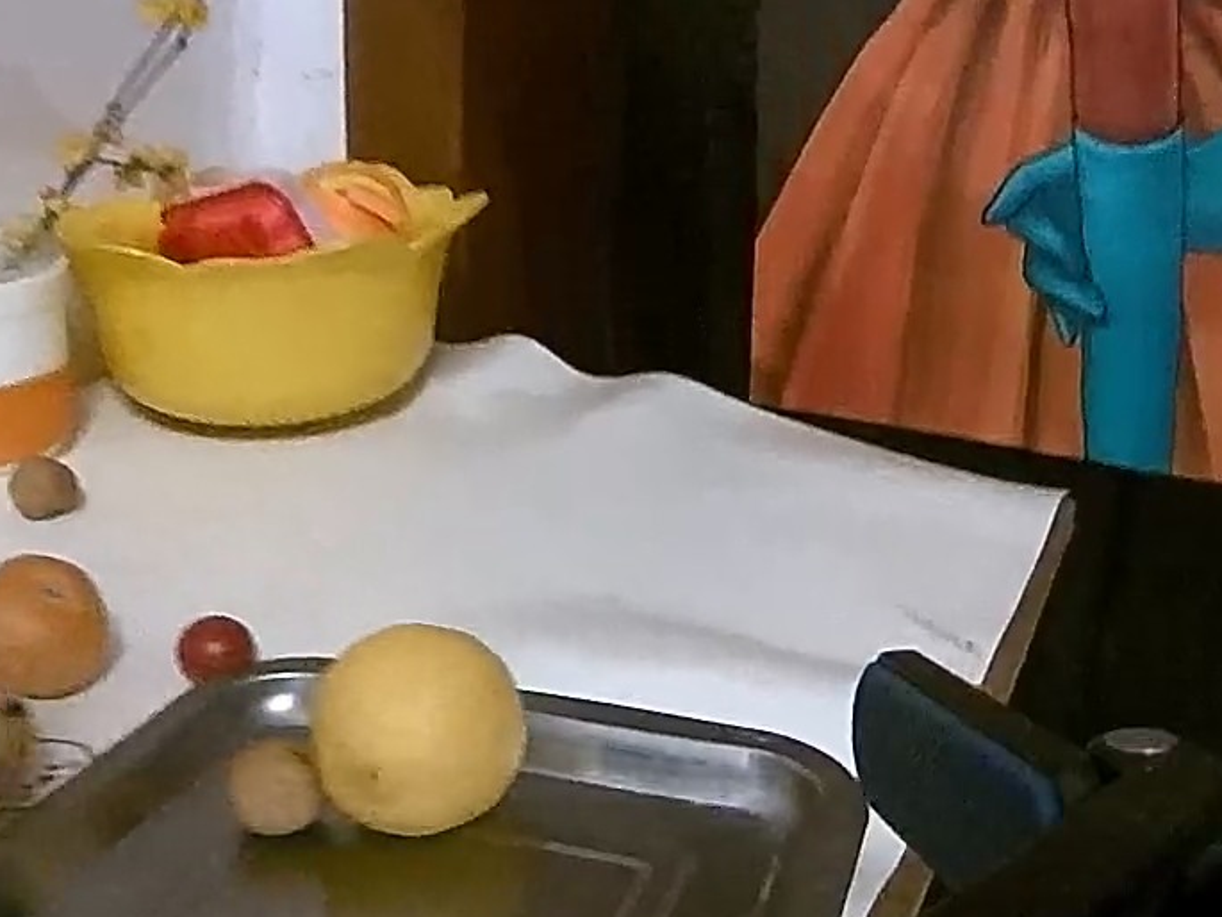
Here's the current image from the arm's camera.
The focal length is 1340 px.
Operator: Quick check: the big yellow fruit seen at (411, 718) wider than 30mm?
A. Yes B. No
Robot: A. Yes
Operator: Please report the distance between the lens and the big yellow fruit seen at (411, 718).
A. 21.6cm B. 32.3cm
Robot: B. 32.3cm
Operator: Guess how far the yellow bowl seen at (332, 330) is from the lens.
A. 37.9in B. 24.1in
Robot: B. 24.1in
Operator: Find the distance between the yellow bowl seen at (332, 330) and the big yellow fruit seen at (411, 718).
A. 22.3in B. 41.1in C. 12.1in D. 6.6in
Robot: C. 12.1in
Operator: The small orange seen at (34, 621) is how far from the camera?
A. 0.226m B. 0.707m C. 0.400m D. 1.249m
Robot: C. 0.400m
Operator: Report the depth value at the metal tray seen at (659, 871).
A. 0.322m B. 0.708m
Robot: A. 0.322m
